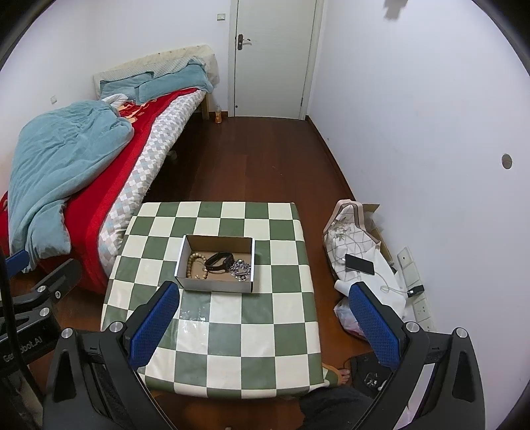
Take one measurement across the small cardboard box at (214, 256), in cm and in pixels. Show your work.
Real span ≈ 13.8 cm
Edges: (213, 291), (216, 236)
Span in the image = sqrt((216 - 213)^2 + (291 - 236)^2) = 55 px
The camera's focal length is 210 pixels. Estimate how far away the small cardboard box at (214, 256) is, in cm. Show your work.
Distance from the camera = focal length * real span / span in the image = 210 * 13.8 / 55 = 52.7 cm
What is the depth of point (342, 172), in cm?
146.9
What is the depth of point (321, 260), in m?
1.067
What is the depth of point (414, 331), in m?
0.061
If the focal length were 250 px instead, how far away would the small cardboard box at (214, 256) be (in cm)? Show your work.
Distance from the camera = focal length * real span / span in the image = 250 * 13.8 / 55 = 62.7 cm
